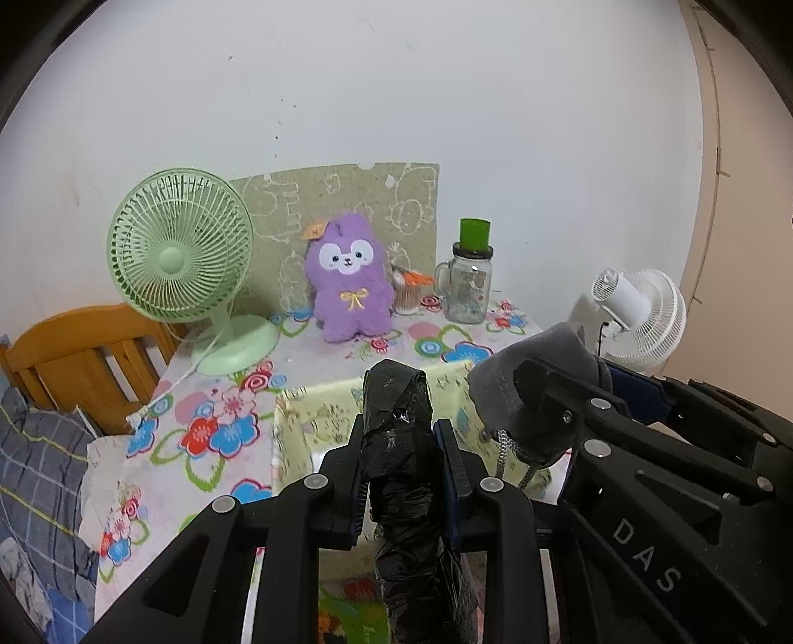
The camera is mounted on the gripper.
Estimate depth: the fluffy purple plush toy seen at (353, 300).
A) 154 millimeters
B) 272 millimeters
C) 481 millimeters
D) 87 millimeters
C
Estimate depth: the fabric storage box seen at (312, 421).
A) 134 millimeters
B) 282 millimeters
B
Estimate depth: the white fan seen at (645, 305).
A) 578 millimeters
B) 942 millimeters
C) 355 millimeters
A
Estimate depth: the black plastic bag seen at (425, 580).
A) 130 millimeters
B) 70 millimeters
B
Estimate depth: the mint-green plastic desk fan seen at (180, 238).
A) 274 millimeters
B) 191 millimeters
A
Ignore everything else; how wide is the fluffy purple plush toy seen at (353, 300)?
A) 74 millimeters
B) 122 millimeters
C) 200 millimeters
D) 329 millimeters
B
